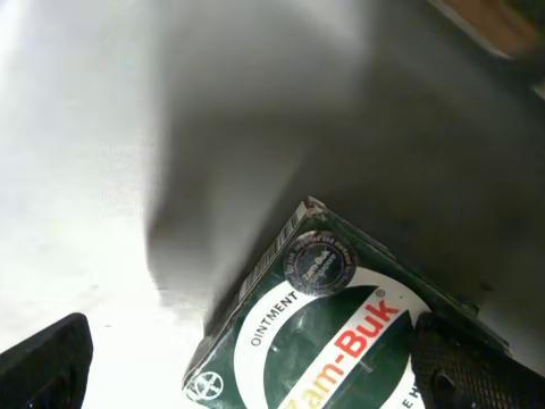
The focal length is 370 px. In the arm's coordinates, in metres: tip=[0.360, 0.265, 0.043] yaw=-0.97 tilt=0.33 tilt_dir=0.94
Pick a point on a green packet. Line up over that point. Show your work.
Green packet: pixel (335, 330)
Spot straight below the gripper: (242, 335)
Offset right in the picture ≈ 0.024 m
Offset up in the picture ≈ 0.004 m
Picture right, in the arm's axes = (cos(yaw), sin(yaw)) = (cos(-0.97), sin(-0.97)) = (0.565, -0.825)
Picture up, in the arm's axes = (-sin(yaw), cos(yaw)) = (0.825, 0.565)
Move = offset right × picture right + offset up × picture up = 0.024 × (0.565, -0.825) + 0.004 × (0.825, 0.565) = (0.017, -0.018) m
New position = tip + move = (0.360, 0.265) + (0.017, -0.018) = (0.377, 0.247) m
Length of the move = √(0.017² + (-0.018)²) = 0.025 m
Already lined up (within 0.02 m)? 0.025 ≥ 0.02, so no
